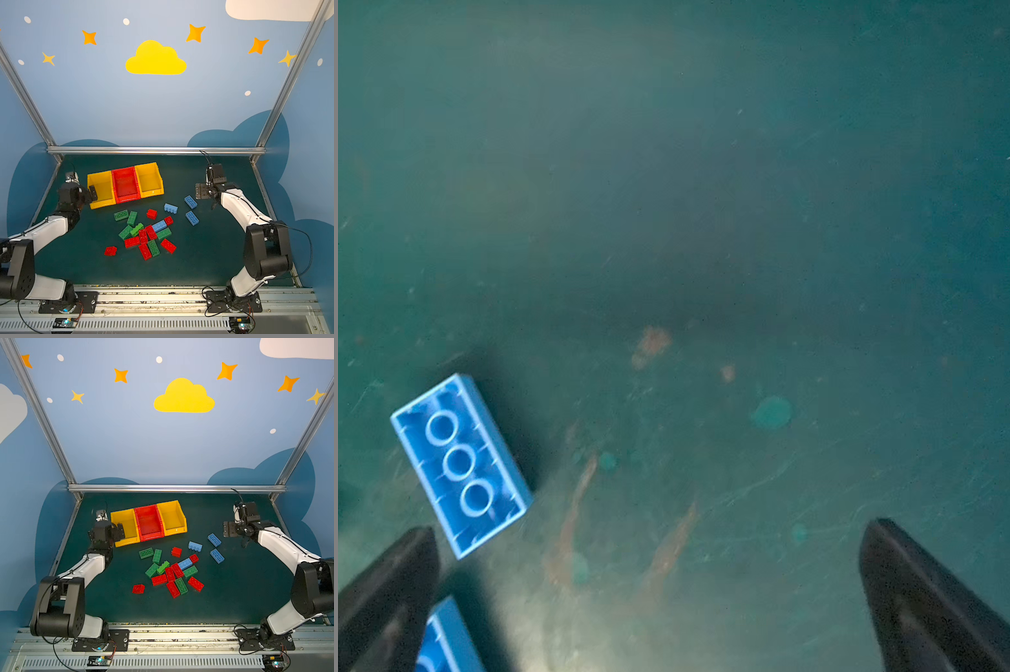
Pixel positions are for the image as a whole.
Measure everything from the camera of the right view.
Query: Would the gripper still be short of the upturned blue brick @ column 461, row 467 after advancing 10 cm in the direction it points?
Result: No
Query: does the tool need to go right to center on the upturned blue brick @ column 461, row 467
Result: No
